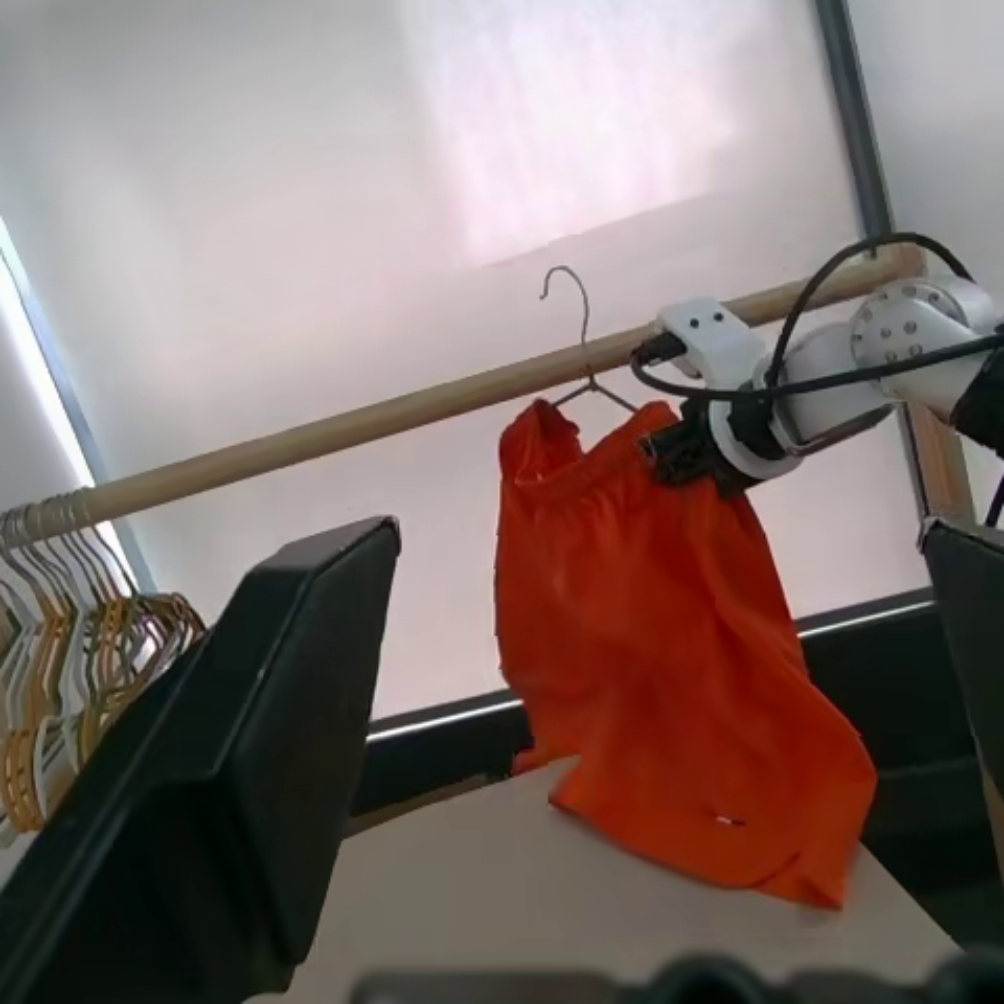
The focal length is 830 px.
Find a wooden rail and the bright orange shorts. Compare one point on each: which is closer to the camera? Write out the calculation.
Wooden rail: at (394, 415), depth ~ 63.4 cm
Bright orange shorts: at (653, 628), depth ~ 57.6 cm
Depths: 57.6 < 63.4
Answer: bright orange shorts
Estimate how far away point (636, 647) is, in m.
0.582
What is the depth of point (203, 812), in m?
0.063
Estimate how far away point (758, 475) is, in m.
0.481
